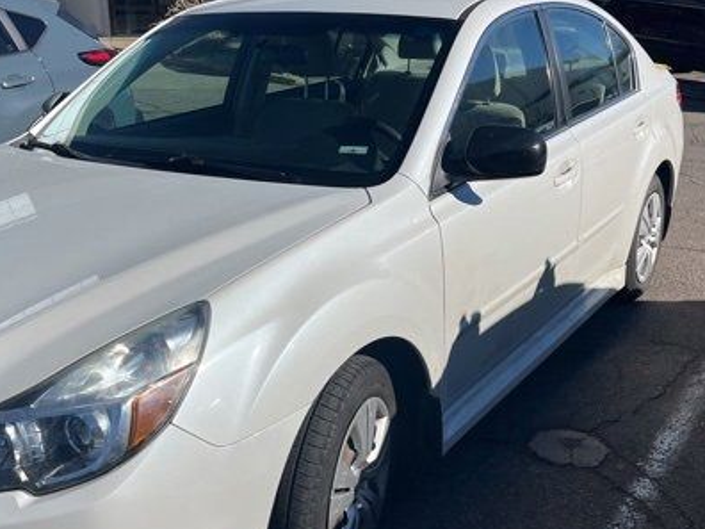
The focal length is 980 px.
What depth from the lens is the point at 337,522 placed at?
2833 millimetres

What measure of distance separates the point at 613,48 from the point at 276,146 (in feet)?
7.85

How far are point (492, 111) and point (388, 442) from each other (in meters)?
1.31

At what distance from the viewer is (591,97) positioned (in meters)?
4.62

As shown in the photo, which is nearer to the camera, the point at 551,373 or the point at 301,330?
the point at 301,330

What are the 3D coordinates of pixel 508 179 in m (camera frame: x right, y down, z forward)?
(0.54, -0.29, 3.39)

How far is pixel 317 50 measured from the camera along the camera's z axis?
3.81 metres

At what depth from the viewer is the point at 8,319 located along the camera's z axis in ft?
7.78

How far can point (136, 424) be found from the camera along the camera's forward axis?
218 centimetres

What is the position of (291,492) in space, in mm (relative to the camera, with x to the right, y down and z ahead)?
(-161, 596, 2526)

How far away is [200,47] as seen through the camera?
13.5 feet

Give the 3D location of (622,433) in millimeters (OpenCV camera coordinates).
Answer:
(1136, 712, 4065)

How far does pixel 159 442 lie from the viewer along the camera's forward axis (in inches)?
85.7

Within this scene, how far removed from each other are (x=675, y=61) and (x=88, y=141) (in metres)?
12.6

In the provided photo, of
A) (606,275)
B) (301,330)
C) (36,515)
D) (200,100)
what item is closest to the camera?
(36,515)

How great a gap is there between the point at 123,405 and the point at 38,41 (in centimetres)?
477

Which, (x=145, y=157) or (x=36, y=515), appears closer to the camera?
(x=36, y=515)

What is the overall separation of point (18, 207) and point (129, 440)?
1240 mm

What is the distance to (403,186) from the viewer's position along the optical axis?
3111 millimetres

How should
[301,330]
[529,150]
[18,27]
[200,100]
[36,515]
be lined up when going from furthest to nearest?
1. [18,27]
2. [200,100]
3. [529,150]
4. [301,330]
5. [36,515]

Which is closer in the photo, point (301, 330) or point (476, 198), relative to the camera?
point (301, 330)

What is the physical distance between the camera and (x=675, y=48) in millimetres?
14535

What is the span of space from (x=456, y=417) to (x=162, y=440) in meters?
1.50
